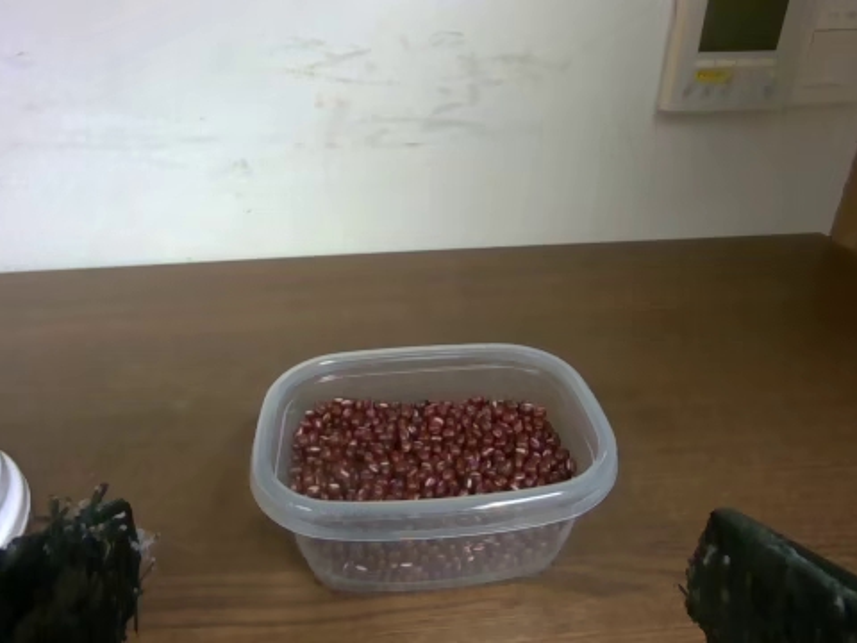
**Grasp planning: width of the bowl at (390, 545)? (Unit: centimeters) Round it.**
It's about 16 centimeters across.

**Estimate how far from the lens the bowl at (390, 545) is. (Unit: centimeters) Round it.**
Around 24 centimeters.

